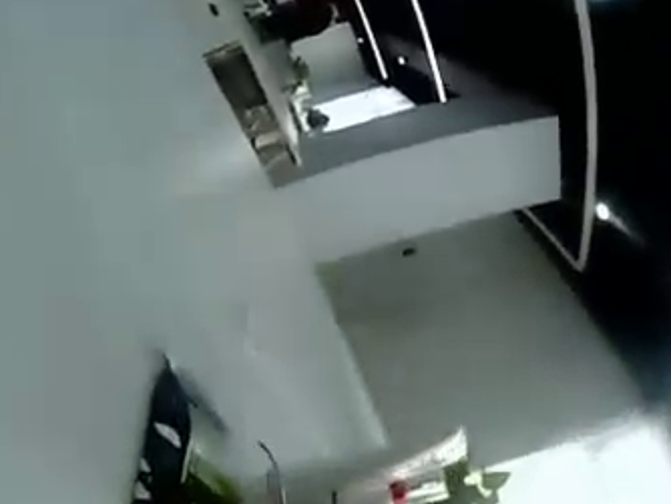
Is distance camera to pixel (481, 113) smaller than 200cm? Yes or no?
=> No.
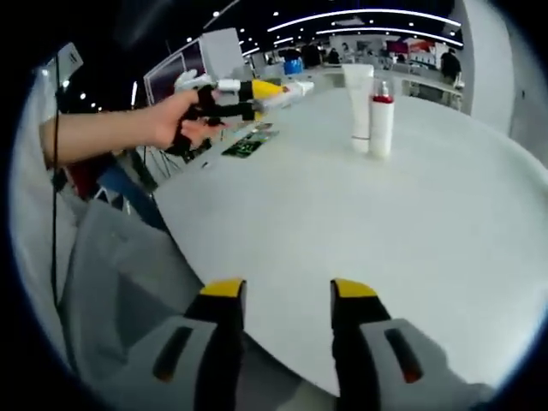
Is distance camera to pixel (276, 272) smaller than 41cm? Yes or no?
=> Yes.
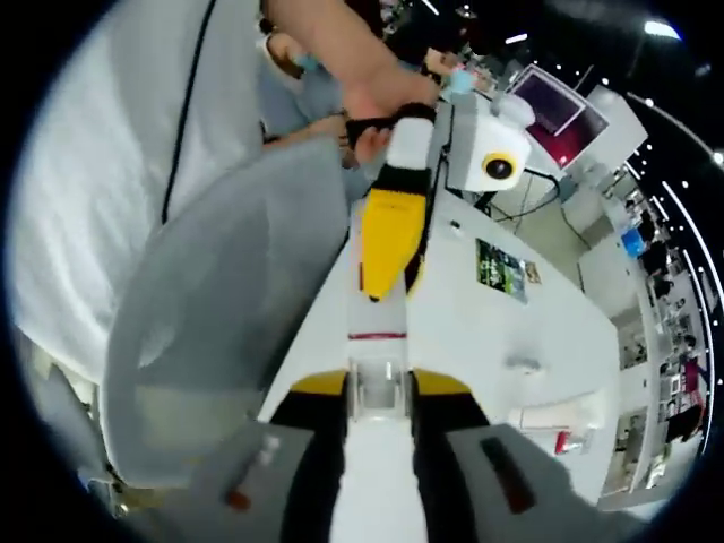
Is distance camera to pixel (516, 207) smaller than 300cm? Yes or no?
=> Yes.
